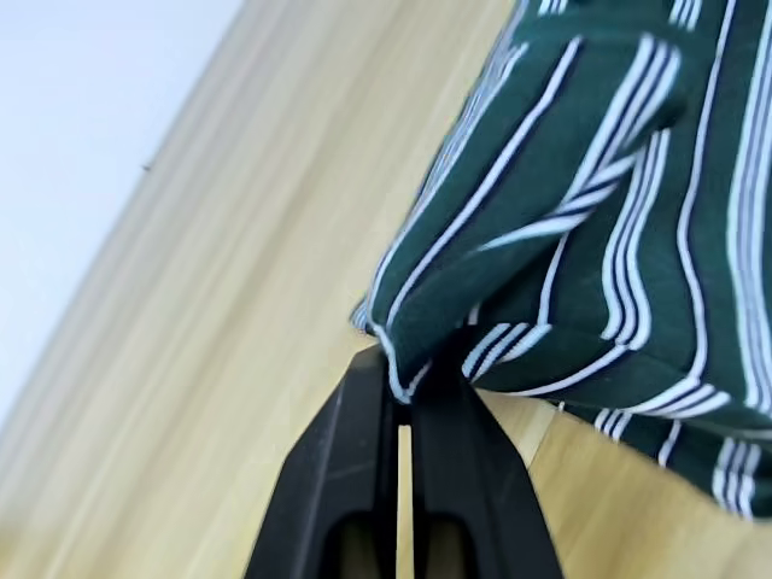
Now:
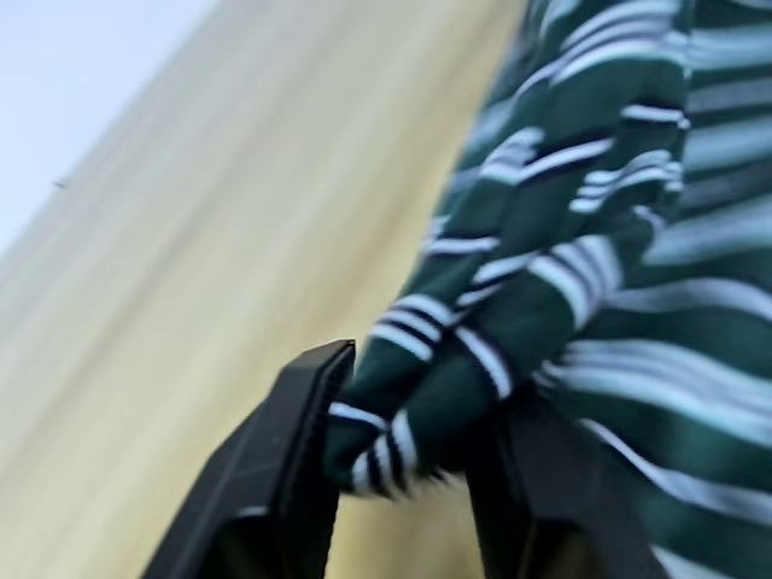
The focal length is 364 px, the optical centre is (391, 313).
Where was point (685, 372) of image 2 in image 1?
[741, 249]
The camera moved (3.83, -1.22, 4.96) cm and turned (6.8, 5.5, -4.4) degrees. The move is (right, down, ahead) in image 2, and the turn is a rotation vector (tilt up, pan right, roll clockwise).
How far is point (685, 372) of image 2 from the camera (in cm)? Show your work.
Match in image 1: (741, 249)
Lens distortion: small
Corrected for the turn = (741, 249) rotated by (-6.8, -5.5, 4.4) degrees = (678, 319)
Shift in y = 319 - 372 = -53 px
Pixels from centre = 319 - 313 = 6 px
Depth = (focal length * move down - pixels from centre * move ahead) / shift = (364 * (-1.22) - 6 * 4.96) / (-53) = (-444.08 - 29.76) / (-53) = -473.84 / (-53) = 8.9 cm
